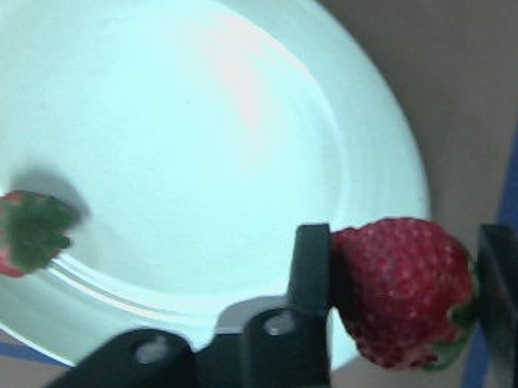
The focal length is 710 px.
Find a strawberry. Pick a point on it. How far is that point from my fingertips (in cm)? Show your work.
Where the fingertips would meet: at (407, 264), depth: about 15.9 cm
Strawberry: at (402, 275), depth: about 14.2 cm
Ahead = object depth - fingertip depth = 14.2 - 15.9 = -1.7 cm
Right of the fingertips: about -0.2 cm
Down from the fingertips: about -0.2 cm
Straight-line distance = sqrt(ahead^2 + right^2 + down^2) = sqrt((-1.7)^2 + (-0.2)^2 + (-0.2)^2) = 1.7 cm
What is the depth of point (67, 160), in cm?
25.8
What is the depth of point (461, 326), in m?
0.142
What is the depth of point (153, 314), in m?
0.288
